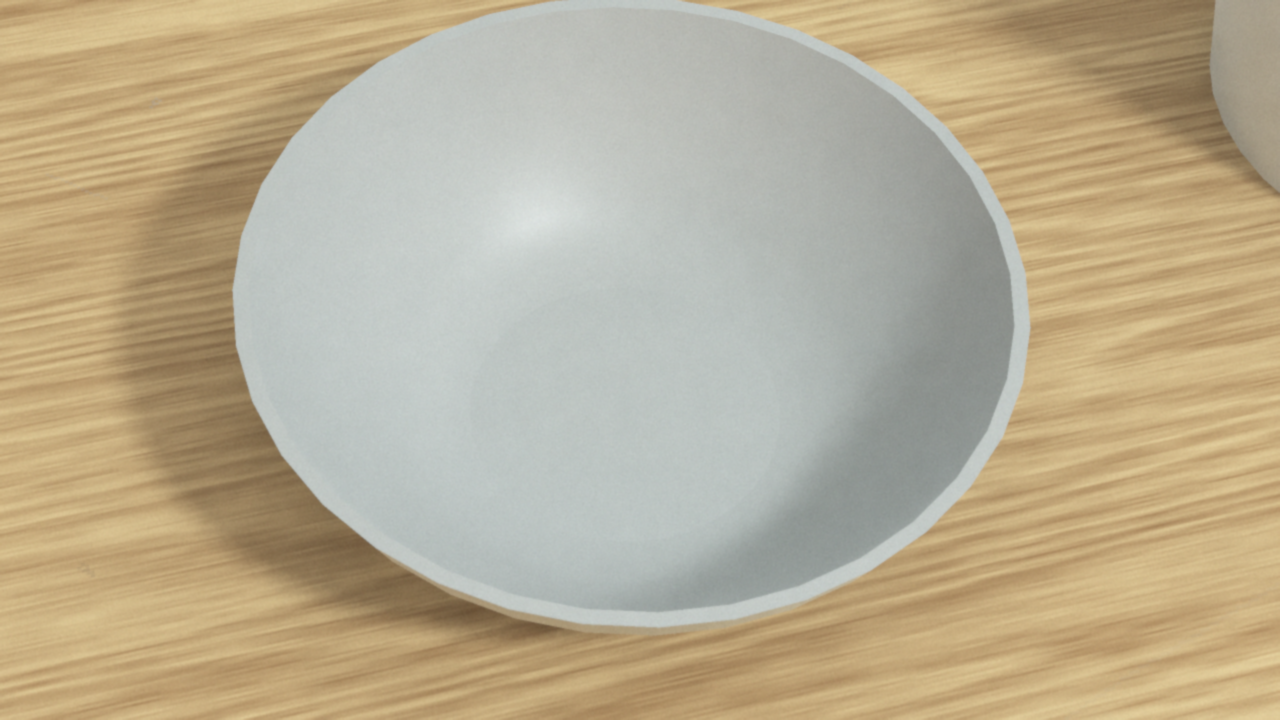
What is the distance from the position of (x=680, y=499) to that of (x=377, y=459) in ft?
0.20

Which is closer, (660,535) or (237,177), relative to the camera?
(660,535)

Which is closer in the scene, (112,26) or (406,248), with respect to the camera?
(406,248)

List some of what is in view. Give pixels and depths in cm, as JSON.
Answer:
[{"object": "bowl", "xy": [631, 314], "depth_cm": 51.2}]

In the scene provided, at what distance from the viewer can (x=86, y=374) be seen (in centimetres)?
50.2

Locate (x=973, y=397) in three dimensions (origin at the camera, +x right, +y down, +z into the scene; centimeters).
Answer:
(6.4, 0.7, 46.5)

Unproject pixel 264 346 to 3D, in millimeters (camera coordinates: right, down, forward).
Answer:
(-71, -3, 456)

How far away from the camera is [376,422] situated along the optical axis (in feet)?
1.58

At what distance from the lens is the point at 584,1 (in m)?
0.51

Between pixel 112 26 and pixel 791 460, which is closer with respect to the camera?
pixel 791 460

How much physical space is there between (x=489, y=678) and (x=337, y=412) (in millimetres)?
60

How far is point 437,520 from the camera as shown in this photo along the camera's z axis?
0.47 m

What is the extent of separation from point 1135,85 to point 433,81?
6.71 inches

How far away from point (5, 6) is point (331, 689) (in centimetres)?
19.9

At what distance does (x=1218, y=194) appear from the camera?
54.5 cm

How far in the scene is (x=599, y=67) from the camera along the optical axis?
513mm

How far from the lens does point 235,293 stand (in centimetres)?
45.7

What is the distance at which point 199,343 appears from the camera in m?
0.51
